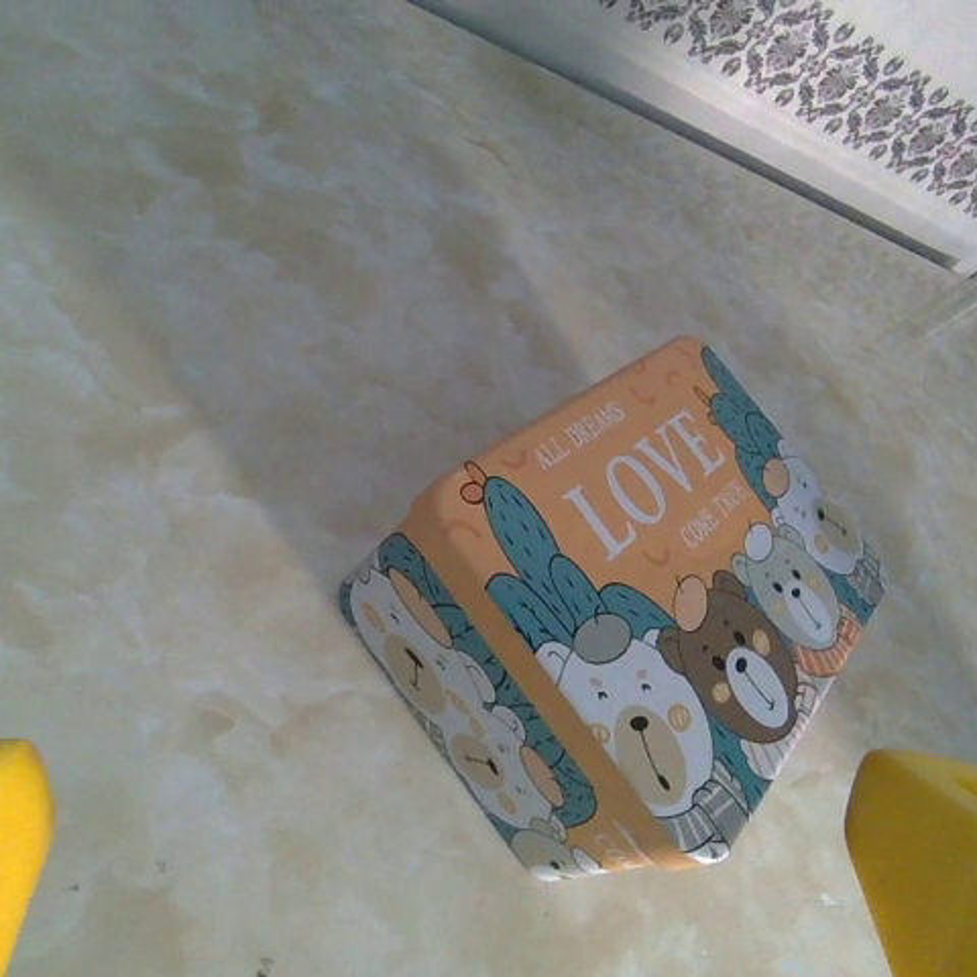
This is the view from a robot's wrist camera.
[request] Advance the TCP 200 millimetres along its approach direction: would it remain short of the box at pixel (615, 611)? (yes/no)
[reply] No.
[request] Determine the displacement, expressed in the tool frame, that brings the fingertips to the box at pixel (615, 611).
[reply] It's 4.9 centimetres right, 6.1 centimetres down and 12.6 centimetres forward in the gripper's frame.
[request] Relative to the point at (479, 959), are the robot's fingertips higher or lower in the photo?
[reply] In the photo, the robot's fingertips appear higher than the point at (479, 959).
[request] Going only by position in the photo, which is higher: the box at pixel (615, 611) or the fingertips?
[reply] In the photo, the box at pixel (615, 611) appears higher than the fingertips.
